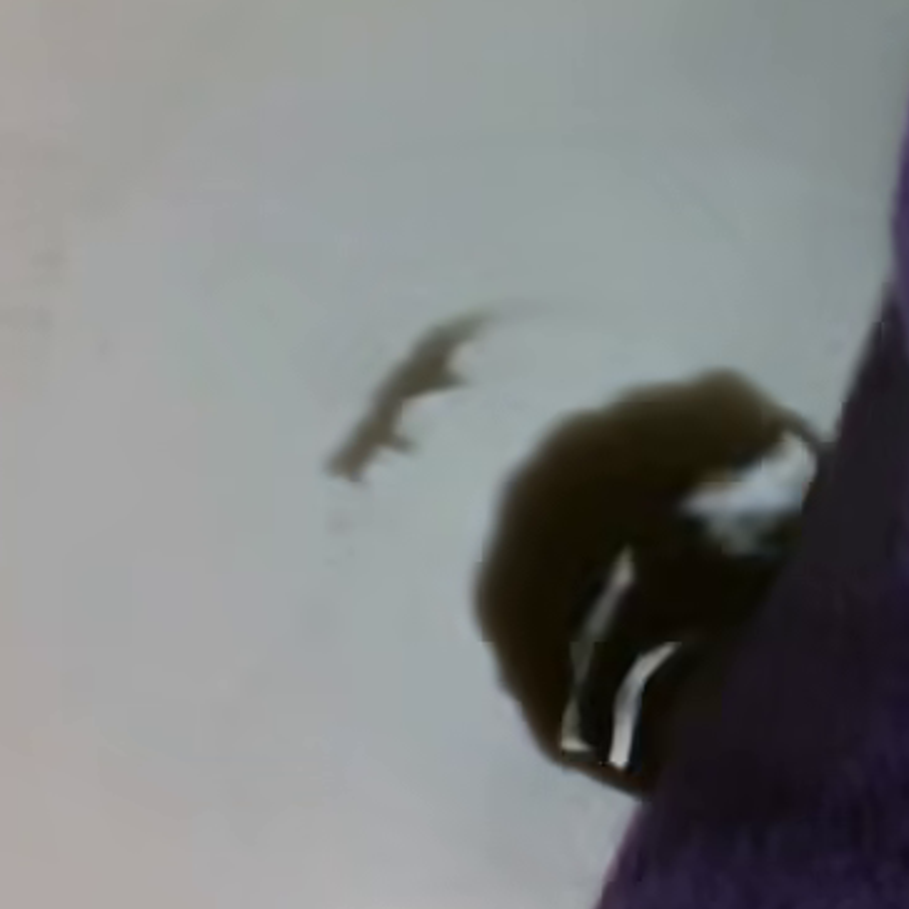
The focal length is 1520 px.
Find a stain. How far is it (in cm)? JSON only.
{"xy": [428, 373], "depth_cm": 15.6}
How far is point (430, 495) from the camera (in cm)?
15.7
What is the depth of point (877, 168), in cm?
14.7
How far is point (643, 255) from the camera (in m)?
0.152
